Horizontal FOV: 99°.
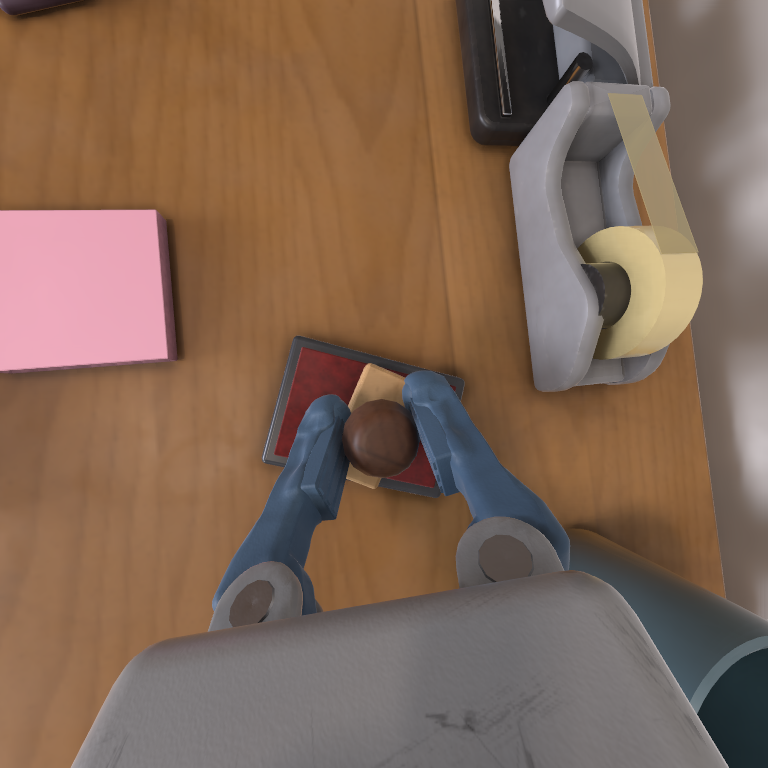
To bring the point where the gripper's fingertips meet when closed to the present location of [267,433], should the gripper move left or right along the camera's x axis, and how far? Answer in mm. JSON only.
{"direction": "left", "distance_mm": 62}

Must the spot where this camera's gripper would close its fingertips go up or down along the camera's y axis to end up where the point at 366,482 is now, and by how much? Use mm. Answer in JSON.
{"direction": "down", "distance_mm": 34}

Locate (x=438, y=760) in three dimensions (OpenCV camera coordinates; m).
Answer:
(0.005, 0.036, 0.031)

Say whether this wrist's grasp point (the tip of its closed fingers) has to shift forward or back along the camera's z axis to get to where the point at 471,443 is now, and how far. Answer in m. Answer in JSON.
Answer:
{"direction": "back", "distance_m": 0.037}

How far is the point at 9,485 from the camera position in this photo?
157mm

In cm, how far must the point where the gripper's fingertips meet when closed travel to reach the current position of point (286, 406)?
6.7

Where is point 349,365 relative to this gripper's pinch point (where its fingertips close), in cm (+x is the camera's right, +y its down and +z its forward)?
(-1.7, -1.9, 5.1)

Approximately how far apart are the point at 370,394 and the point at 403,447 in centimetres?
4.9

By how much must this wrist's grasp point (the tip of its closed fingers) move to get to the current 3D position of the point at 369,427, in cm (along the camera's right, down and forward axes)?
(-0.3, 0.4, -2.4)

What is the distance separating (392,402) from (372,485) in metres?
0.052

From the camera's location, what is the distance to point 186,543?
0.168 m

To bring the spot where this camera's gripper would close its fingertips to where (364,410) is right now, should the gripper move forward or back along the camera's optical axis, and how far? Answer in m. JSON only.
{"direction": "back", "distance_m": 0.018}

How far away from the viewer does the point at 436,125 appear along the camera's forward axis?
0.660 ft

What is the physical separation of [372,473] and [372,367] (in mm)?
57

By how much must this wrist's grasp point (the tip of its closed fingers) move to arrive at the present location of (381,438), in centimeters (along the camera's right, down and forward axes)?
(0.1, 0.7, -2.4)

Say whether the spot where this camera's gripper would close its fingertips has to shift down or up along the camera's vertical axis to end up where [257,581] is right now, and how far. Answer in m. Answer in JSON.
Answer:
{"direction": "down", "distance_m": 0.032}

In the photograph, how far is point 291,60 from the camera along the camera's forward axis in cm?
18.8

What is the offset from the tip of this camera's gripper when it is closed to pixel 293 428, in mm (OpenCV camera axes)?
(-45, 14, 45)

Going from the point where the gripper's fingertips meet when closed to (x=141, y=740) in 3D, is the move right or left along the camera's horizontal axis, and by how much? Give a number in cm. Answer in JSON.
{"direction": "left", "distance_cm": 2.8}

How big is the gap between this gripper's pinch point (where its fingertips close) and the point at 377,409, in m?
0.021
